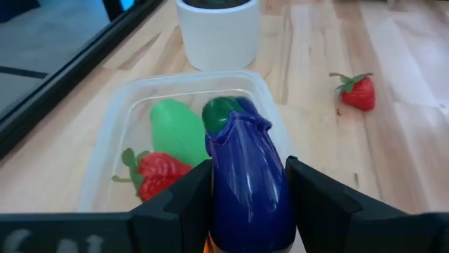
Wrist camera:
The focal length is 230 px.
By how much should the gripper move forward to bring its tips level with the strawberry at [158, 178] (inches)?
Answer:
~0.4in.
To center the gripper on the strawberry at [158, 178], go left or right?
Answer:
Left.
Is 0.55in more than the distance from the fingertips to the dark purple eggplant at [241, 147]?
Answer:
No.
